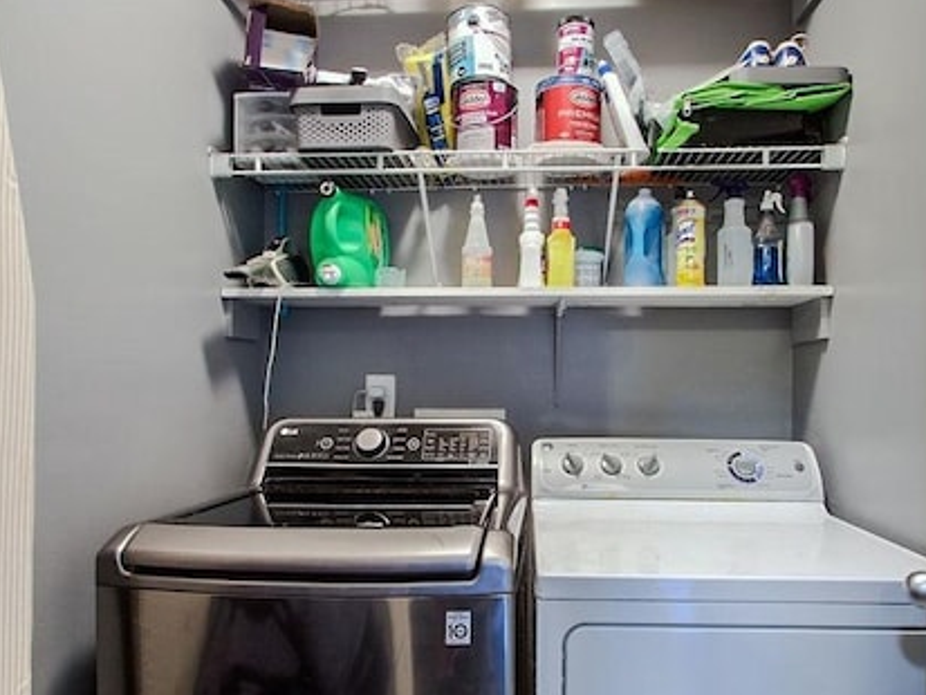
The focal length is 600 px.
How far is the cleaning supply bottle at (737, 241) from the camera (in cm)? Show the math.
Edge pixels: (734, 196), (734, 286)
Real span ≈ 24.2 cm
Span in pixels = 286 - 196 = 90 px
Depth = focal length · real span / span in pixels = 600 · 24.2 / 90 = 161.3 cm
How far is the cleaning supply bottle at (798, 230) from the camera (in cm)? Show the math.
Edge pixels: (800, 175), (800, 286)
Real span ≈ 28.6 cm
Span in pixels = 286 - 175 = 111 px
Depth = focal length · real span / span in pixels = 600 · 28.6 / 111 = 154.6 cm
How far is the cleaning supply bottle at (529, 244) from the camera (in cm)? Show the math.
Edge pixels: (532, 188), (530, 288)
Real span ≈ 26.9 cm
Span in pixels = √((532 - 530)² + (288 - 188)²) = 100 px
Depth = focal length · real span / span in pixels = 600 · 26.9 / 100 = 161.4 cm
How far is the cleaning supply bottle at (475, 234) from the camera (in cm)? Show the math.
Edge pixels: (477, 192), (477, 287)
Real span ≈ 26.2 cm
Span in pixels = 287 - 192 = 95 px
Depth = focal length · real span / span in pixels = 600 · 26.2 / 95 = 165.5 cm
